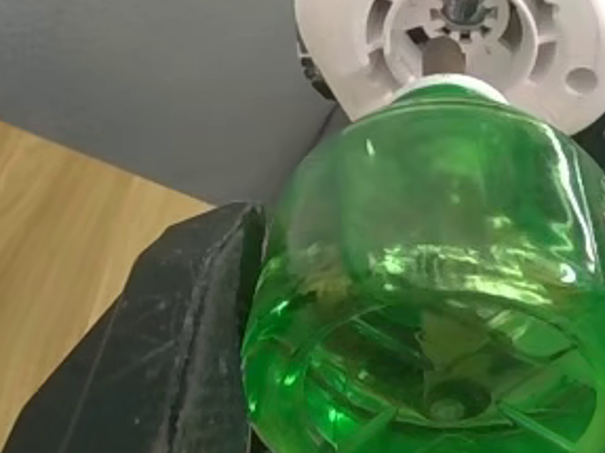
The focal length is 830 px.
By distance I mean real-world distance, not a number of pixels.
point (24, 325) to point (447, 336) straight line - 16 in.
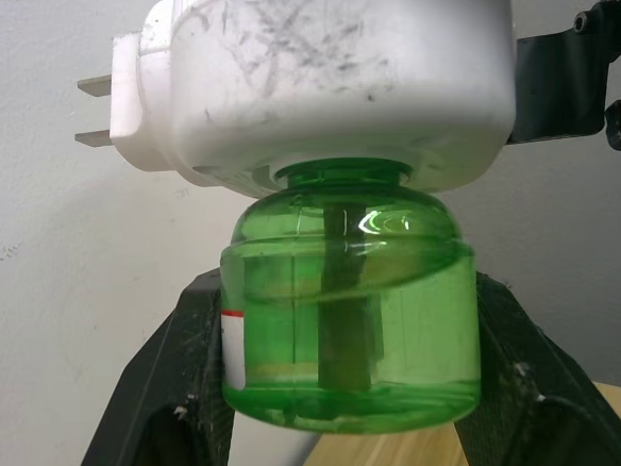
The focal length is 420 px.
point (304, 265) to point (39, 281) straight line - 6 in.
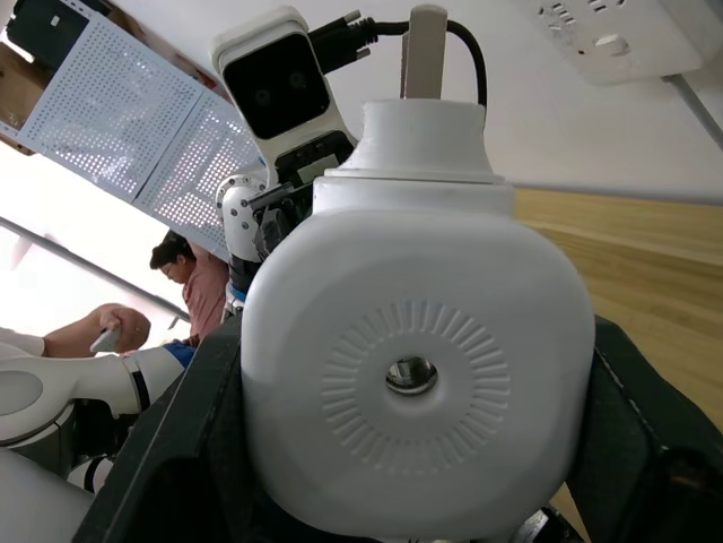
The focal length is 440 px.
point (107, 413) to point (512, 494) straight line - 13 in.
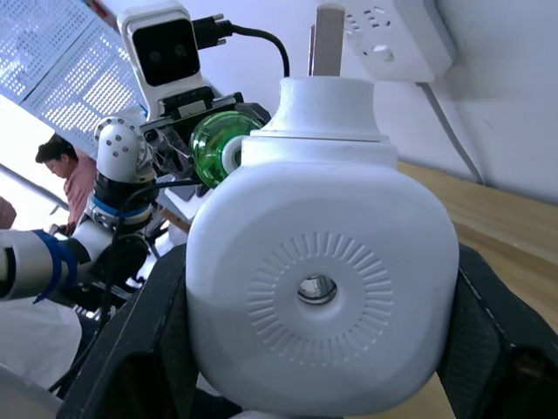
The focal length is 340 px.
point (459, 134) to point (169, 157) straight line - 12 in.
